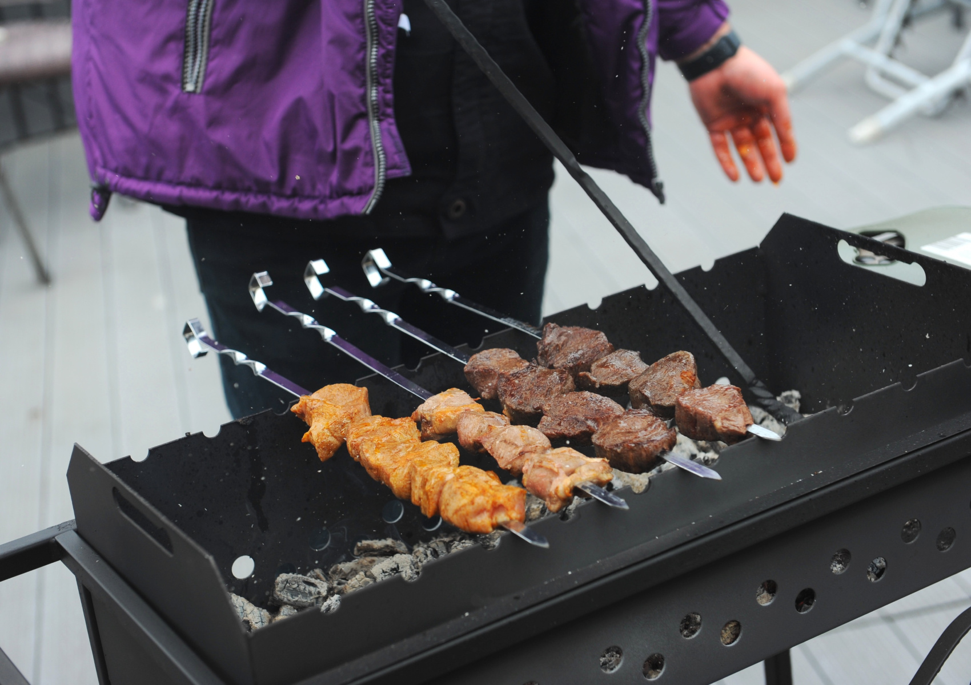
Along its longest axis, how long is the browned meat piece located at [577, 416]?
Approx. 9 cm
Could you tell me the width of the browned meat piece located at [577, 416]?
Approx. 6 cm
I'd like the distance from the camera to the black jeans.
Approx. 179 cm
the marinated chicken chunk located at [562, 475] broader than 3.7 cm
Yep
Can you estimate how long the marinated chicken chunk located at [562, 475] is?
Approx. 9 cm
